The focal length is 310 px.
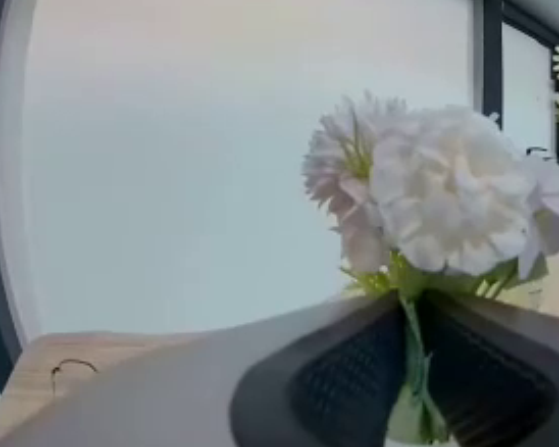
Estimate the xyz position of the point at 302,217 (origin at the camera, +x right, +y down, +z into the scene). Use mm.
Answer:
(65, -16, 905)

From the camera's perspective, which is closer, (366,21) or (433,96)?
(366,21)

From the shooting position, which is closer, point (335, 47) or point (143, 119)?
point (143, 119)

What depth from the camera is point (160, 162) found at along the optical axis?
75.6 centimetres

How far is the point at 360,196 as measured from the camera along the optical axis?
4.48 inches

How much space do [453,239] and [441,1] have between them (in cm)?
127.4

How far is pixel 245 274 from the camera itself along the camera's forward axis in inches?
34.91

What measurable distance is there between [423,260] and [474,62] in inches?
52.88

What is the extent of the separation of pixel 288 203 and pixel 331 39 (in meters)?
0.493

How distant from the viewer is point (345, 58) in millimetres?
826

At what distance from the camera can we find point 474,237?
89 mm

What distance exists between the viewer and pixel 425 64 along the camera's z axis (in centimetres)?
91.4

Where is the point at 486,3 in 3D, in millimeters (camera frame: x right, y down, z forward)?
(824, -934, 874)

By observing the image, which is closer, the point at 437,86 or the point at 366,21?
the point at 366,21

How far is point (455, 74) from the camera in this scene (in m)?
0.968

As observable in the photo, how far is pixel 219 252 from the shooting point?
852 mm

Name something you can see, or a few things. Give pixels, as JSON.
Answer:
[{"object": "stem", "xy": [413, 360]}, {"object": "pink blooms", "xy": [437, 188]}]

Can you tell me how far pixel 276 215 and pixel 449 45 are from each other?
36.24 inches
